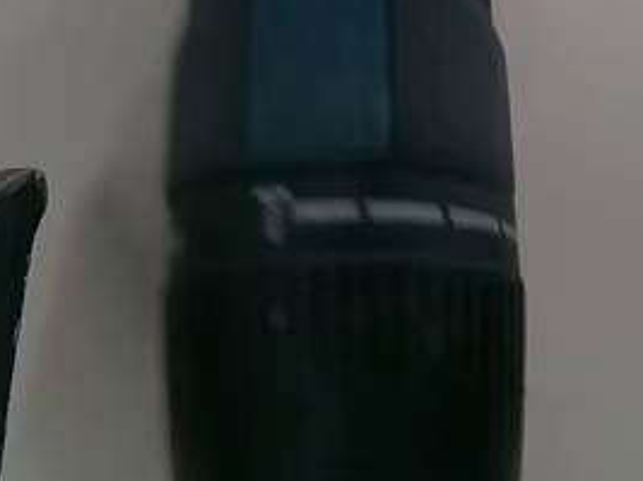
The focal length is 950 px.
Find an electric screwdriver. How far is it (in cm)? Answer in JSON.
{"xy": [347, 313], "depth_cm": 8.1}
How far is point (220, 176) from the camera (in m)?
0.08
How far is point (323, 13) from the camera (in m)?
0.09
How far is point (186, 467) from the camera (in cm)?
8.3
